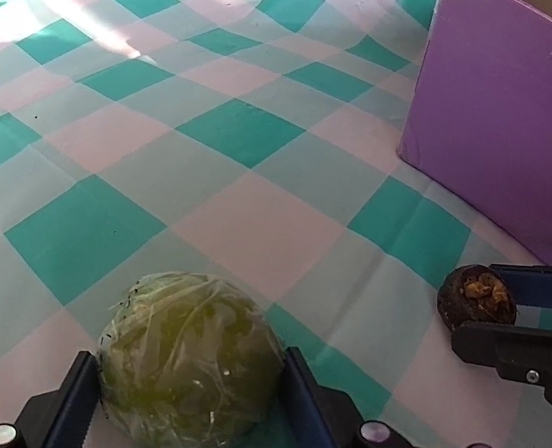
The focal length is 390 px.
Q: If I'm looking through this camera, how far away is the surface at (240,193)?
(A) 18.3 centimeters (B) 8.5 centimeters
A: (A) 18.3 centimeters
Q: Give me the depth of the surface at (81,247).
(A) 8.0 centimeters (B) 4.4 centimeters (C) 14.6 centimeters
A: (C) 14.6 centimeters
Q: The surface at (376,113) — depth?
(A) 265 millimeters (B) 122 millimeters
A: (A) 265 millimeters
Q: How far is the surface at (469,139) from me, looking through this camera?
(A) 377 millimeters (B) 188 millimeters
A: (B) 188 millimeters
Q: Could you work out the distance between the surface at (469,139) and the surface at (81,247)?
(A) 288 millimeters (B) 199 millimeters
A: (B) 199 millimeters
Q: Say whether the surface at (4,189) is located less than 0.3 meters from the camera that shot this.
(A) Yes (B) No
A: (A) Yes
